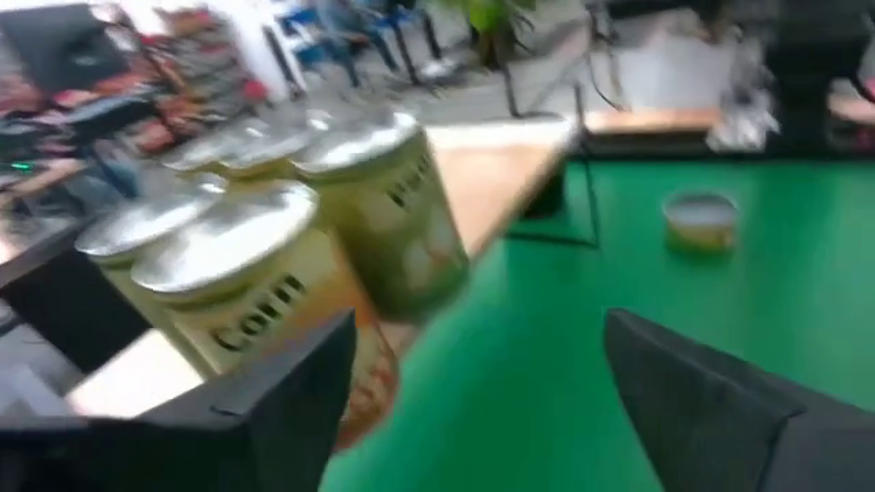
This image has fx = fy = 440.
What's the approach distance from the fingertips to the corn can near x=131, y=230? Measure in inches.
About 3.8 in along the axis.
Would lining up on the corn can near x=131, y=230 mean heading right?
No.
